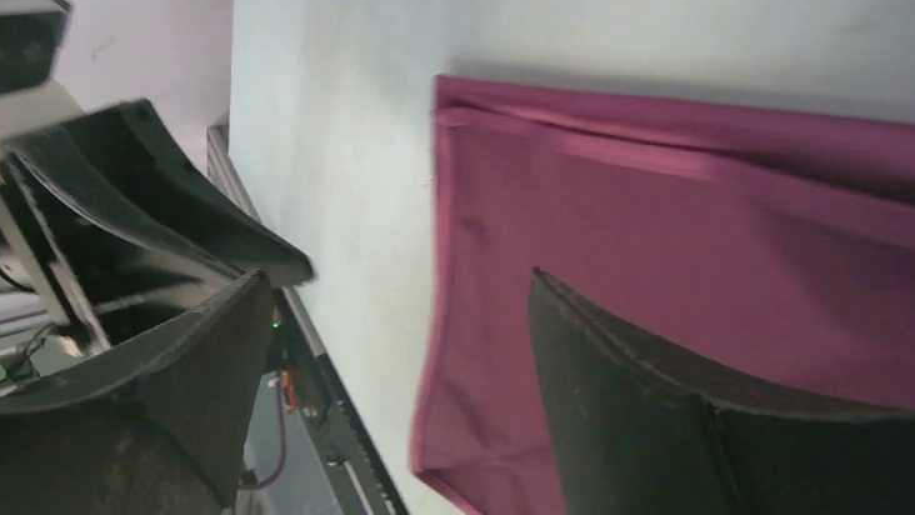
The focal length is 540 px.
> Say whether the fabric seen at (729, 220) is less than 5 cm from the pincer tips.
No
